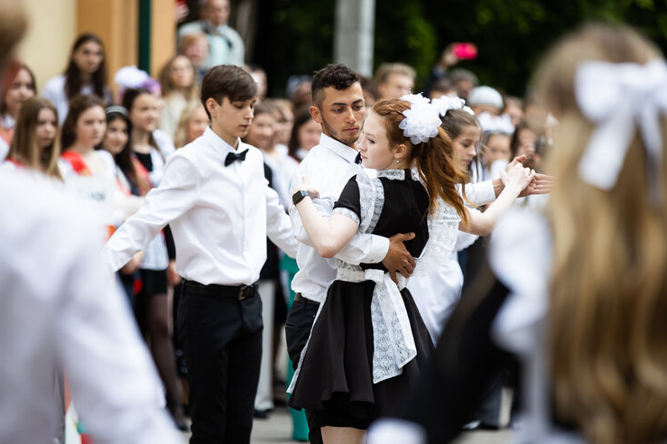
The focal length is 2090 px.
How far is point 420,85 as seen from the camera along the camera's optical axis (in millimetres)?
36065

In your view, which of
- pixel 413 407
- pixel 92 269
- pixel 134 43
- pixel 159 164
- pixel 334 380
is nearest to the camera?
pixel 92 269

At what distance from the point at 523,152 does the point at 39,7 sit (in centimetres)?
678

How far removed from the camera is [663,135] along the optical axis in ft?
13.3

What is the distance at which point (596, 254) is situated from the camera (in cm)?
385

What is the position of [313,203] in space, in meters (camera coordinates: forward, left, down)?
(9.52, 0.09, -0.08)

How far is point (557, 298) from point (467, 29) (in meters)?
36.1

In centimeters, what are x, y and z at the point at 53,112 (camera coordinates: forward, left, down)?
(1329, 178, -70)

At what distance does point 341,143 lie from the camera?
34.7 ft

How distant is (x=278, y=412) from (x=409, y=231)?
23.7 ft

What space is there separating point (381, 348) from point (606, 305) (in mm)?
5188

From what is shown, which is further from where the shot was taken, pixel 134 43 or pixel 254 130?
pixel 134 43

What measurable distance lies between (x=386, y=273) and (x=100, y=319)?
221 inches

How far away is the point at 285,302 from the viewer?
661 inches

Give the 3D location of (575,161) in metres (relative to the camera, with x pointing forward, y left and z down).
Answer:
(4.00, -0.46, -0.12)

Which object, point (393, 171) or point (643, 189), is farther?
point (393, 171)

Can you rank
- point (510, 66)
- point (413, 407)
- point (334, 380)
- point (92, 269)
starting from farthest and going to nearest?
point (510, 66), point (334, 380), point (413, 407), point (92, 269)

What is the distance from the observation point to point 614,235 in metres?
3.91

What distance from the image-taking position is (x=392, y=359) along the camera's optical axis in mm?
8982

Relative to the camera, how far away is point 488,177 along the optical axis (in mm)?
16622

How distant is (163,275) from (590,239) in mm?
10655

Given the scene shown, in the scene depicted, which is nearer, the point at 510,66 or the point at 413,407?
the point at 413,407

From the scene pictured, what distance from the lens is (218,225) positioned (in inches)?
414
